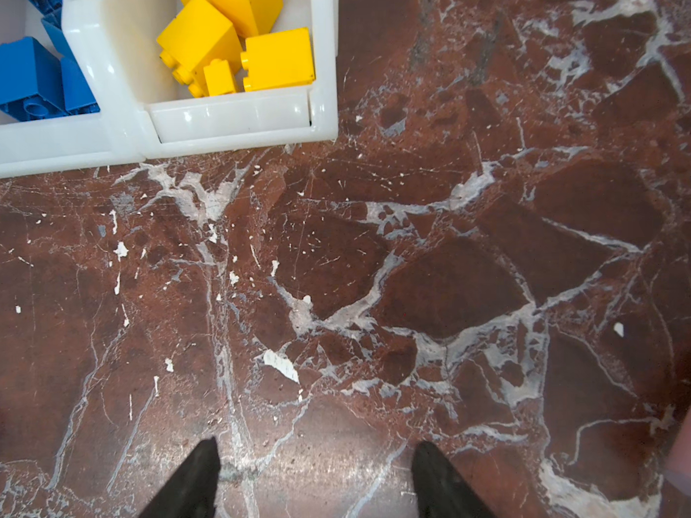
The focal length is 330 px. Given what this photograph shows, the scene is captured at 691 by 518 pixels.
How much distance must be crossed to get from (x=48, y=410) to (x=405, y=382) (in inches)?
9.25

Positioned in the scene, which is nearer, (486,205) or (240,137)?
(240,137)

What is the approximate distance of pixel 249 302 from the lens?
212 mm

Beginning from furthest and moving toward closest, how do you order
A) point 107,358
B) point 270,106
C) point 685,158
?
point 685,158
point 107,358
point 270,106

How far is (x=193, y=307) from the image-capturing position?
211 mm

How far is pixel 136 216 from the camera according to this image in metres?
0.218

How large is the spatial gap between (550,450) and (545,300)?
0.264 ft

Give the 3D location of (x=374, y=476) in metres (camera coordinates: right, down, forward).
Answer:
(0.016, 0.122, 0.199)

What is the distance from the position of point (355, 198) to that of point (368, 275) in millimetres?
49

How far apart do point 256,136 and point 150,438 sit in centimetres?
18.9

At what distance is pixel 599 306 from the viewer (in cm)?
21.4

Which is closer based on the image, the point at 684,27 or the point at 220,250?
the point at 220,250

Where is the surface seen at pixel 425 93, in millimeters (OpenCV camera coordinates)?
(52, -104, 231)

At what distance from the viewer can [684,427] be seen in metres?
0.189

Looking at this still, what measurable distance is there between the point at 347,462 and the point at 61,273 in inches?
8.88

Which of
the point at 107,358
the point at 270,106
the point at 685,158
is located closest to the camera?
the point at 270,106

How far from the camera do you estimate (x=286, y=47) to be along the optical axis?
0.649ft

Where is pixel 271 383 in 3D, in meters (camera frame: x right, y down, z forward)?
(-0.047, 0.074, 0.205)

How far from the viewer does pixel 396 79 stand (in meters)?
0.232

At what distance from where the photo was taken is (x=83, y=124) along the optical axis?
17.9 centimetres

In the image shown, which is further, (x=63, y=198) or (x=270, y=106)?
(x=63, y=198)

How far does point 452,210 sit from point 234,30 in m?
0.173

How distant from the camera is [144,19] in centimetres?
19.8
